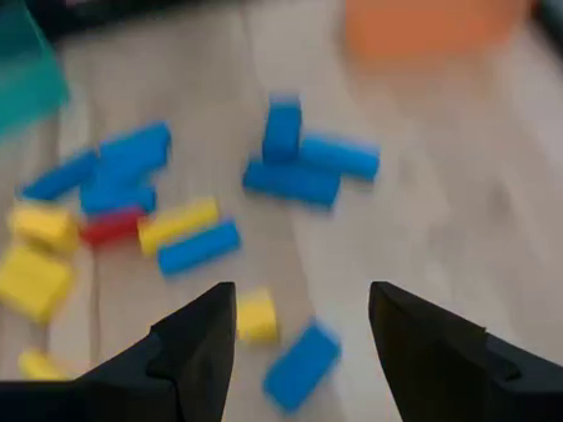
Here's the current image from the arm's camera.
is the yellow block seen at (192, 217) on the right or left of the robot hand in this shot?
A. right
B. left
B
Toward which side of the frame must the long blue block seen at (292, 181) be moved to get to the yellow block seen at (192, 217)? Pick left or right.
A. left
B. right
A
